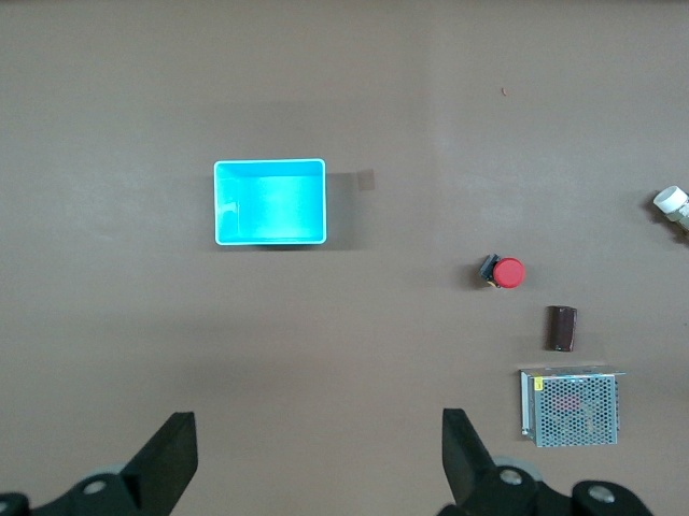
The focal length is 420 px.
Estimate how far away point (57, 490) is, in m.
0.633
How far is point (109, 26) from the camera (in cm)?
60.2
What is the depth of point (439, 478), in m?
0.610
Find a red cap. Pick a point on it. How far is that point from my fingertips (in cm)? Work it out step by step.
Where the fingertips would meet: at (321, 420), depth ≈ 16.4 cm
Red cap: at (508, 271), depth ≈ 51.9 cm
Ahead = object depth − fingertip depth = 51.9 − 16.4 = 35.5 cm
Right of the fingertips ≈ 21.1 cm
Down from the fingertips ≈ -5.1 cm
Total distance = √(ahead² + right² + down²) = √(35.5² + 21.1² + (-5.1)²) = 41.6 cm
